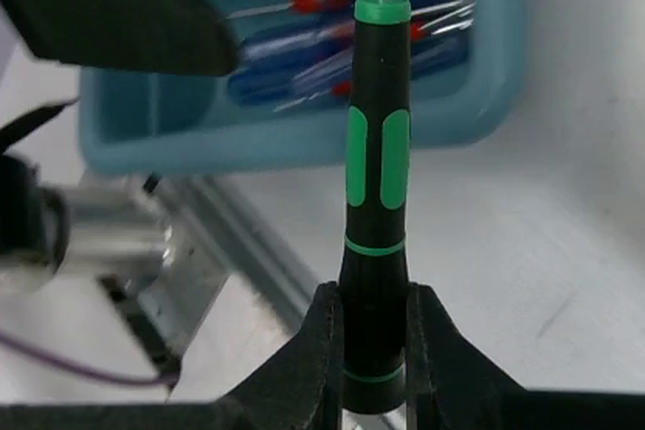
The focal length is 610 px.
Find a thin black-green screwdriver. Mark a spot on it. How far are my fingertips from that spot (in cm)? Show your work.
Where the fingertips would meet: at (374, 299), depth ~ 14.9 cm
Thin black-green screwdriver: at (372, 283), depth ~ 13.0 cm
Ahead = object depth - fingertip depth = 13.0 - 14.9 = -1.9 cm
Right of the fingertips ~ 0.0 cm
Down from the fingertips ~ -0.6 cm
Distance = sqrt(ahead**2 + right**2 + down**2) = sqrt((-1.9)**2 + 0.0**2 + (-0.6)**2) = 2.0 cm
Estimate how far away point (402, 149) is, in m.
0.120
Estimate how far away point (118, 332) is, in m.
0.502
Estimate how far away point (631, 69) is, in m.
0.282
